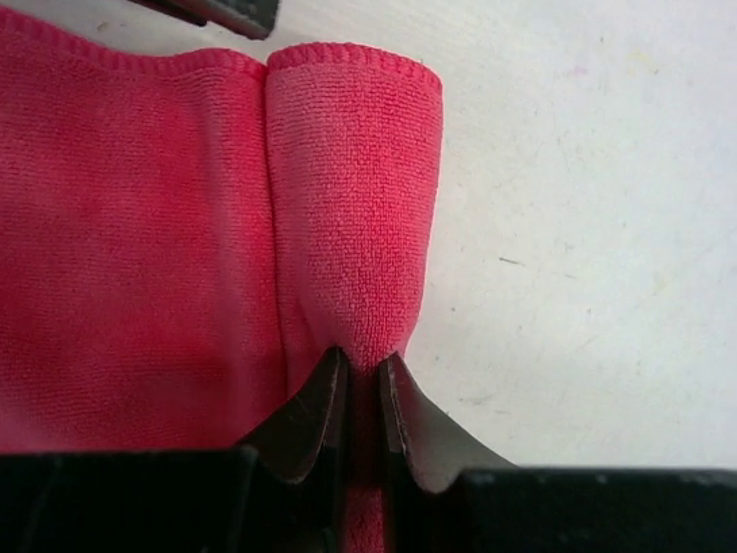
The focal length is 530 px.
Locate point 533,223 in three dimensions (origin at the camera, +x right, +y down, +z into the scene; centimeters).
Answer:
(6.8, -2.2, 22.0)

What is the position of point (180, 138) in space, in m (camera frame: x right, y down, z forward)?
(-0.053, -0.039, 0.151)

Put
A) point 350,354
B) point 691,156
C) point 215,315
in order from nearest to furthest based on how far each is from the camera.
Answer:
point 350,354, point 215,315, point 691,156

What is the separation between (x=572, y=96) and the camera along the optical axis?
22.2 centimetres

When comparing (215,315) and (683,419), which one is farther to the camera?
(683,419)

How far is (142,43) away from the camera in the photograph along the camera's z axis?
15.5cm

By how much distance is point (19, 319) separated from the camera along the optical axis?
5.40 inches

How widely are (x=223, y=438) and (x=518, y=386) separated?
12.5 cm

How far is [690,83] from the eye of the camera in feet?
0.82

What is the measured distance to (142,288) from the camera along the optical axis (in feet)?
0.50

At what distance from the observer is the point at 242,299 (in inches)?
6.12

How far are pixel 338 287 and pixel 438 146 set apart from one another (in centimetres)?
5.4

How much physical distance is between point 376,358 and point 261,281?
4.3cm

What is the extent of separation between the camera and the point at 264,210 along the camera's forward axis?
0.15 metres

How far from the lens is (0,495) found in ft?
0.10

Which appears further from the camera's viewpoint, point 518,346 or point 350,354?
point 518,346

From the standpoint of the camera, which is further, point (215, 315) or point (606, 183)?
point (606, 183)

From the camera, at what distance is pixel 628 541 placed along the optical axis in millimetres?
30

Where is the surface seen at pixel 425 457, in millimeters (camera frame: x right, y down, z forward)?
(8, 26, 75)

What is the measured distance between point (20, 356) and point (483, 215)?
160 mm

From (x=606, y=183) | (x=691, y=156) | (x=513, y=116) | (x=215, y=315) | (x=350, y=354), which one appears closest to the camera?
(x=350, y=354)

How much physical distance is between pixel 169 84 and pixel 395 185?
0.229 ft

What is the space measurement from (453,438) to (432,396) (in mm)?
126
